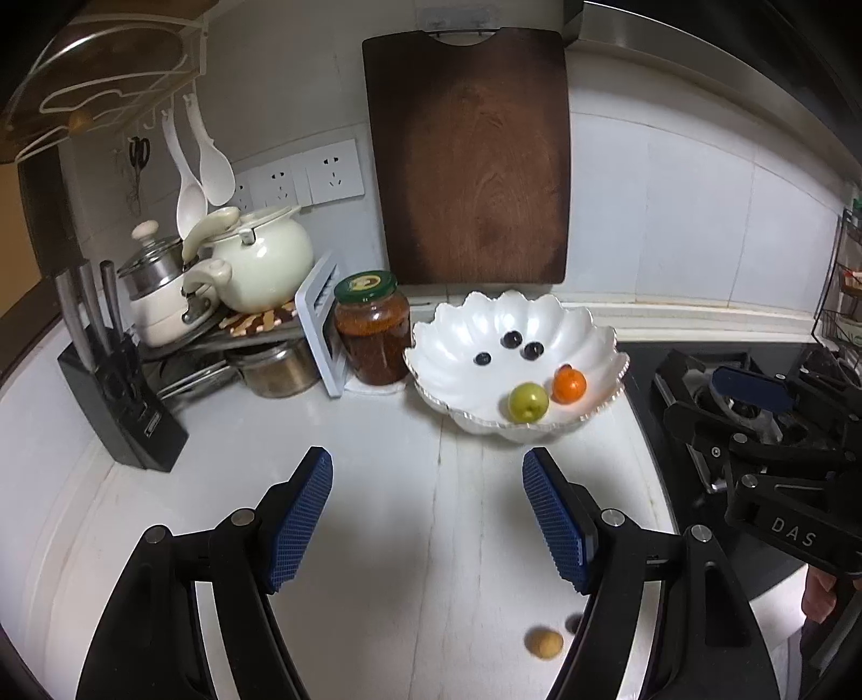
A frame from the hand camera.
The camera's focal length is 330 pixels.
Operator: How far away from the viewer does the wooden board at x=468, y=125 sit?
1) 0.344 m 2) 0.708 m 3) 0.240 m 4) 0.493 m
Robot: 1) 0.344 m
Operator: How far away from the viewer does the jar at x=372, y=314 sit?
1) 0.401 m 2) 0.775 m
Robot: 1) 0.401 m
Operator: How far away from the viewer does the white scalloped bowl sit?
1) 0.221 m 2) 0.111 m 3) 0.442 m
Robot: 3) 0.442 m
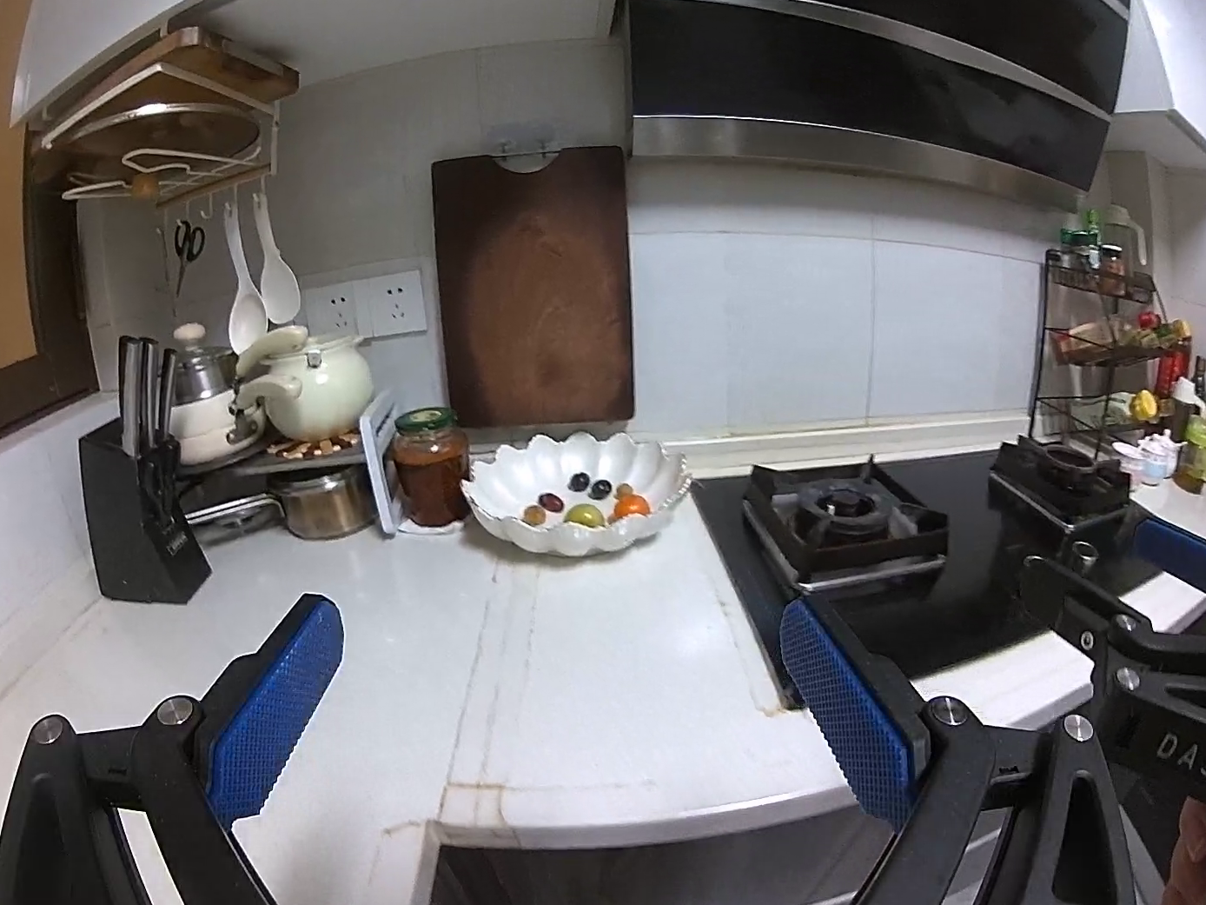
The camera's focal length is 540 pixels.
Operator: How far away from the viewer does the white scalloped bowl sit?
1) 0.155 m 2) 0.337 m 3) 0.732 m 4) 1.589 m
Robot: 3) 0.732 m
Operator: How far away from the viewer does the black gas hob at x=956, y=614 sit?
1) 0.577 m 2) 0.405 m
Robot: 2) 0.405 m
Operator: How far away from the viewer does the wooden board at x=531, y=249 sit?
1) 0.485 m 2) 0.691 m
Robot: 2) 0.691 m
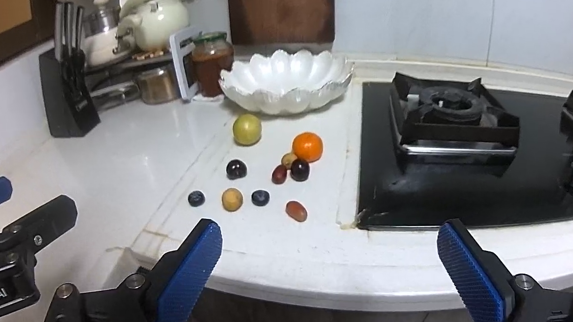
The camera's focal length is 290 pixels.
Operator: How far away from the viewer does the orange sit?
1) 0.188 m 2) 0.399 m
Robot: 2) 0.399 m
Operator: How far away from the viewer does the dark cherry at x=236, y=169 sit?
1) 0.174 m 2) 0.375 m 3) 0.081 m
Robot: 2) 0.375 m
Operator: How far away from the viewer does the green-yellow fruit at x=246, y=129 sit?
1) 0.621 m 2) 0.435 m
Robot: 2) 0.435 m
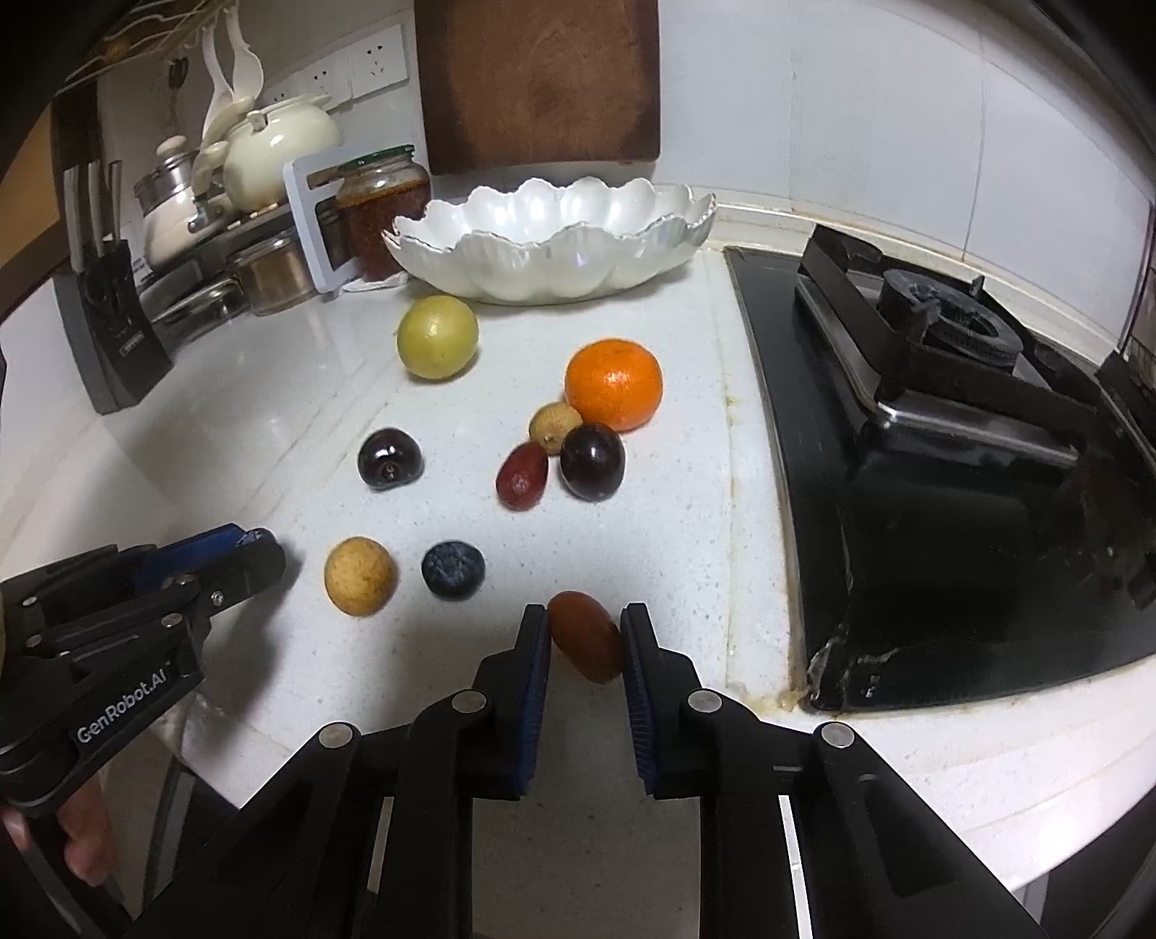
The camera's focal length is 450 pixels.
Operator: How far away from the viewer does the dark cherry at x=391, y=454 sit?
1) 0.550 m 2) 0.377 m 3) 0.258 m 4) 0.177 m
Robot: 4) 0.177 m
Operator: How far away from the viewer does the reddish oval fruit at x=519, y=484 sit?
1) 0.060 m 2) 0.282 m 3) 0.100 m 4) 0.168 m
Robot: 4) 0.168 m
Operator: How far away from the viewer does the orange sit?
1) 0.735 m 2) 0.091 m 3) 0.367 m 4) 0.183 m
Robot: 4) 0.183 m
